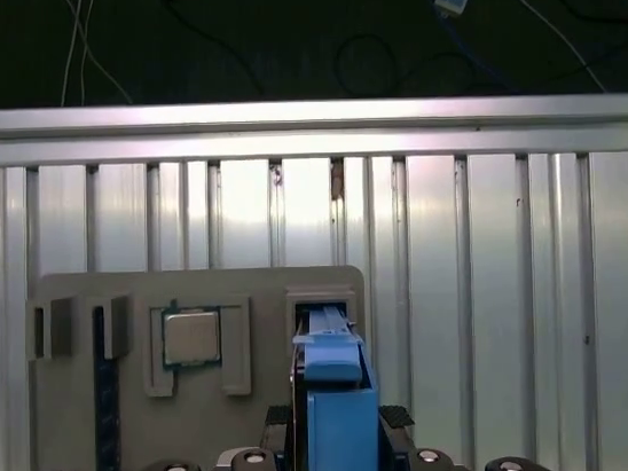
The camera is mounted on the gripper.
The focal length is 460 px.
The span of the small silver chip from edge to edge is 32 millimeters.
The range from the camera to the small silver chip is 275 millimeters.
